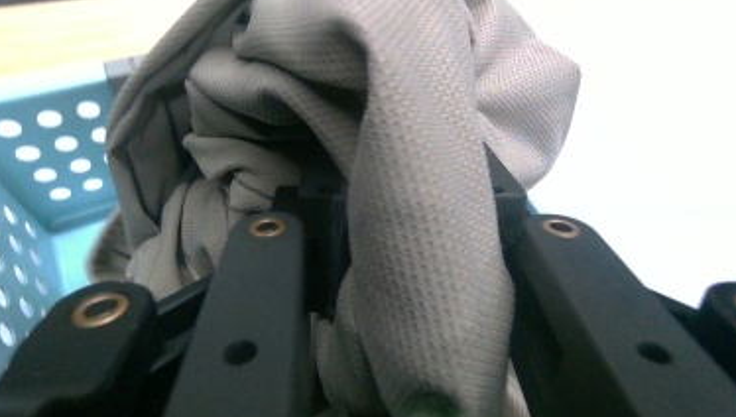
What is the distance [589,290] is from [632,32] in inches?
17.93

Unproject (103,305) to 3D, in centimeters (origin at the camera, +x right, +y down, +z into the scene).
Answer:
(-3.9, 1.4, 6.2)

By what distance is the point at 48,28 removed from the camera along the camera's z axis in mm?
324

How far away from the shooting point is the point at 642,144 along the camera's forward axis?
336 millimetres

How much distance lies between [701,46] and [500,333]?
1.668 feet

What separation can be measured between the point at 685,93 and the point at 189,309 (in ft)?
1.500

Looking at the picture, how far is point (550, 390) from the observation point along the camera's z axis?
6.8 centimetres

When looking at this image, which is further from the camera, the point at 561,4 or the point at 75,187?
the point at 561,4

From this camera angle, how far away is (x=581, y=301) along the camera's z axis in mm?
63

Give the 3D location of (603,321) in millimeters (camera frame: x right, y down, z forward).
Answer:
(33, 16, 60)

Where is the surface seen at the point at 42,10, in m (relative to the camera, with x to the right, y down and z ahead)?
(-0.259, -0.157, 0.331)

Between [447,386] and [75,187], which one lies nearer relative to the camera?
[447,386]

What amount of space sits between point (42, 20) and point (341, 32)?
0.375 m

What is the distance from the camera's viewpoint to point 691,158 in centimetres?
34.0

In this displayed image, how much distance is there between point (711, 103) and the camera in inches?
15.02

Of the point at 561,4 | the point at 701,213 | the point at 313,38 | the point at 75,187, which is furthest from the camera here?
the point at 561,4

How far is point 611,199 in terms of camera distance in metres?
0.301

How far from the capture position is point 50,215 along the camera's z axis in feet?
0.752

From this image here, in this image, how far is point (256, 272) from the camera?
2.67 inches

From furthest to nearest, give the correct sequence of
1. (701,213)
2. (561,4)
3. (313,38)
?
1. (561,4)
2. (701,213)
3. (313,38)

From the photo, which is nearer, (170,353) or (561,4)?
(170,353)

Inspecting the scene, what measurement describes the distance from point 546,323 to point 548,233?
0.018 m

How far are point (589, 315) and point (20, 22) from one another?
428 millimetres
